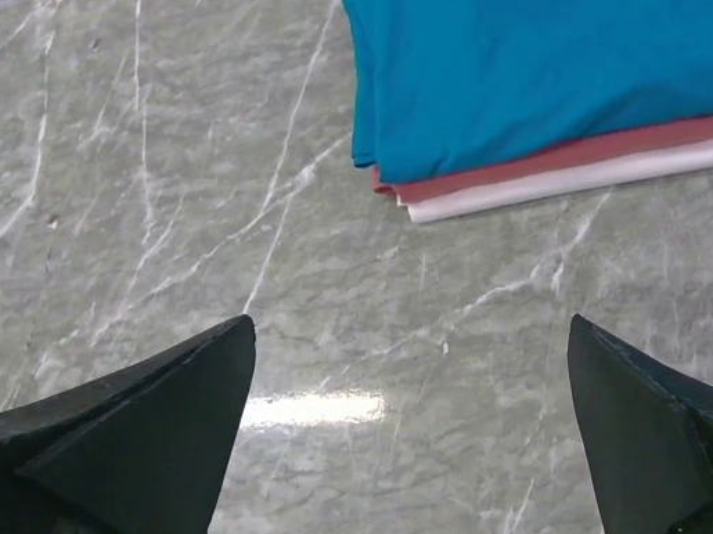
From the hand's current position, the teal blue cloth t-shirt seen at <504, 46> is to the right.
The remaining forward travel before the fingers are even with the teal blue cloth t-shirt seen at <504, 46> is 27 cm.
